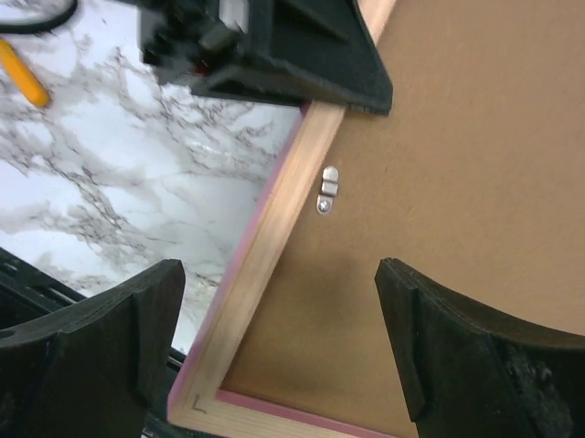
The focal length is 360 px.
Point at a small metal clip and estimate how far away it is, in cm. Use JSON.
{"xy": [330, 186], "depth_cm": 17.1}
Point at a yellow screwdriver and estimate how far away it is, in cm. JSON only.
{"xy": [29, 86], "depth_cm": 33.5}
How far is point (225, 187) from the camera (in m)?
0.320
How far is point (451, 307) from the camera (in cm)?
9.1
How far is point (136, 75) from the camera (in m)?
0.337
